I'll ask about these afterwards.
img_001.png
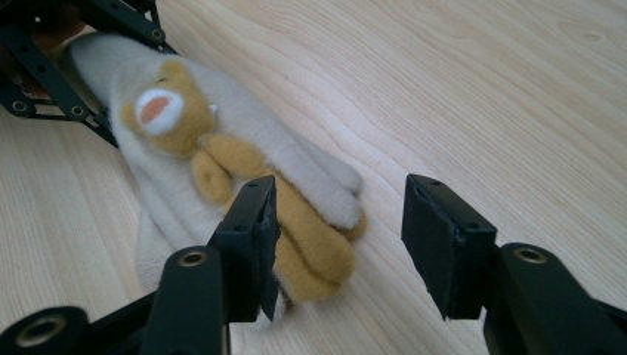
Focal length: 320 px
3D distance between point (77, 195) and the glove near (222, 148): 113 mm
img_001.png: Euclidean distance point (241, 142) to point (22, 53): 115 mm
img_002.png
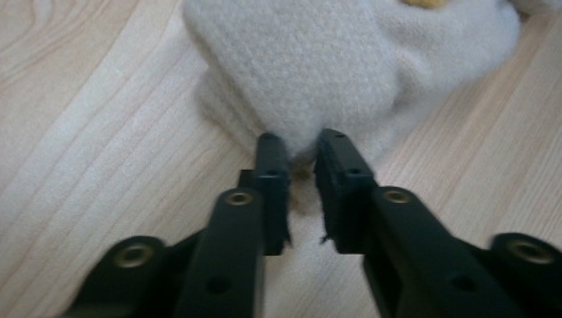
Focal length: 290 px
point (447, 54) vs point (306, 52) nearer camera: point (306, 52)
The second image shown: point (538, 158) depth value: 149 mm
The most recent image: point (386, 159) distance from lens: 134 mm
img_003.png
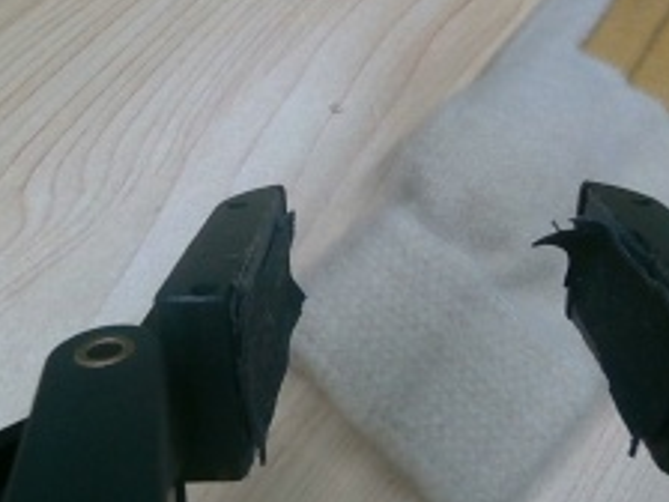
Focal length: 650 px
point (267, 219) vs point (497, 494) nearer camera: point (267, 219)
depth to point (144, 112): 202 mm
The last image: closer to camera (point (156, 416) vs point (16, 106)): point (156, 416)
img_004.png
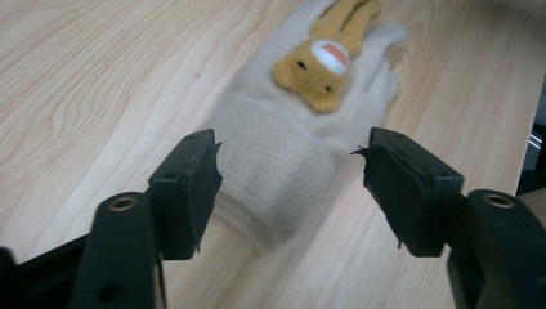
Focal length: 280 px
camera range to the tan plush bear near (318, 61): 146 mm
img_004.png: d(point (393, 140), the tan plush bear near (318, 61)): 70 mm
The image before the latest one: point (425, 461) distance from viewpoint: 158 mm
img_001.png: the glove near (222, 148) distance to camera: 160 mm
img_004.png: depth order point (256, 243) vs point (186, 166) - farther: point (256, 243)
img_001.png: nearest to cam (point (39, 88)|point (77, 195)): point (39, 88)
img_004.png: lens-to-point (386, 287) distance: 161 mm
